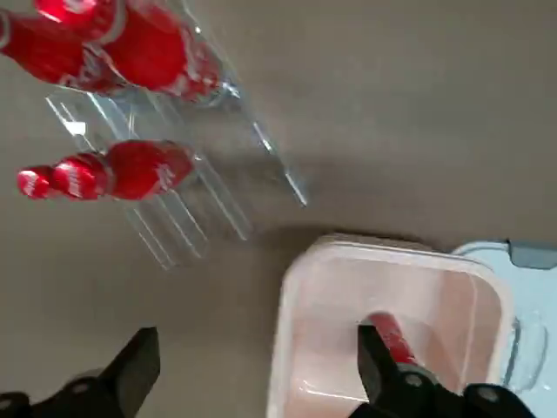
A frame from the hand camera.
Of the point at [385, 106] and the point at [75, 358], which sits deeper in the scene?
the point at [75, 358]
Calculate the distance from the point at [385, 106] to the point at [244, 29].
21.3 centimeters
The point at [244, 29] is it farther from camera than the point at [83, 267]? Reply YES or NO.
NO
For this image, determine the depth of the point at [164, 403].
56.5 centimeters
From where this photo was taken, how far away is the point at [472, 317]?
39.1 centimeters
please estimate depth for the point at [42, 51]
25.3 centimeters
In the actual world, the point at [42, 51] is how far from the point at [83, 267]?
37.1 centimeters
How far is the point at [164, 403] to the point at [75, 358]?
16.9 centimeters
